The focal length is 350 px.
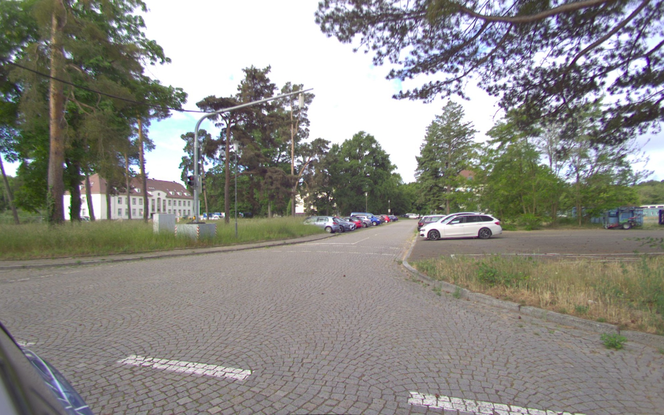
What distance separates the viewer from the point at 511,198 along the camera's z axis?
27990 millimetres

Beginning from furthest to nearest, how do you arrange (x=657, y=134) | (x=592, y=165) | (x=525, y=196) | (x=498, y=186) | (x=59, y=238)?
(x=498, y=186) → (x=525, y=196) → (x=592, y=165) → (x=59, y=238) → (x=657, y=134)

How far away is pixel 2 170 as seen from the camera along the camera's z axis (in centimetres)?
4271

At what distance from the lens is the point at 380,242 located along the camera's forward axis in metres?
20.6

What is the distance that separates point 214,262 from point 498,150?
83.2ft

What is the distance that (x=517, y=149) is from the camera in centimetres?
2479

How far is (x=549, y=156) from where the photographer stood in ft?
93.0

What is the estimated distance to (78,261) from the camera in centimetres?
1234

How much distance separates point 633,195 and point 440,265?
25218 millimetres

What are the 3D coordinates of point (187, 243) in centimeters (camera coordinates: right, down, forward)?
(-649, 168, 1613)

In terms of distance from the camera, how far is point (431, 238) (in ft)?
66.7

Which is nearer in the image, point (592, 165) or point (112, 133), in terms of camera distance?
point (112, 133)

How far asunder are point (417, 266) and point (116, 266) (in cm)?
981

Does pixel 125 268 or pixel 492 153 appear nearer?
pixel 125 268

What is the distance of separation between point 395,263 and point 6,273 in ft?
40.3

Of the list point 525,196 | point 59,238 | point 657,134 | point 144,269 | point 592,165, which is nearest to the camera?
point 144,269

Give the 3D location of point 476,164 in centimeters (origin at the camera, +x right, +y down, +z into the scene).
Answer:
(1213, -328, 2791)

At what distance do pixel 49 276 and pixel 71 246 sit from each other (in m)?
5.10

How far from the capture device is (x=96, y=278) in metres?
9.02

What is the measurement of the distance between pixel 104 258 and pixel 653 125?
71.4 feet

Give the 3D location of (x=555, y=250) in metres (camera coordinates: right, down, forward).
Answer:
(8.86, 1.66, 13.35)

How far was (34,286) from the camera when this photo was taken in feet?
25.9
